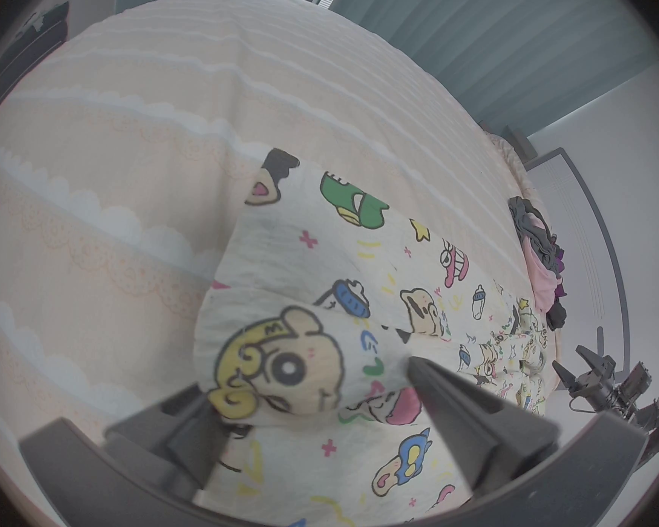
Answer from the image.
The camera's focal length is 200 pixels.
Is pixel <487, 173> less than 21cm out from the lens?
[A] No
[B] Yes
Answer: A
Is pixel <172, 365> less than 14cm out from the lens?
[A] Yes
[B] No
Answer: A
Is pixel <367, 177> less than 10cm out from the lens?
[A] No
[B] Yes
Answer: A
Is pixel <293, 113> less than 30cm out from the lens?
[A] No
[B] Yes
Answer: B
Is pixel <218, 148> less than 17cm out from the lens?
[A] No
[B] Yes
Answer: B
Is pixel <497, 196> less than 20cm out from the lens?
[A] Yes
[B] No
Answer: B
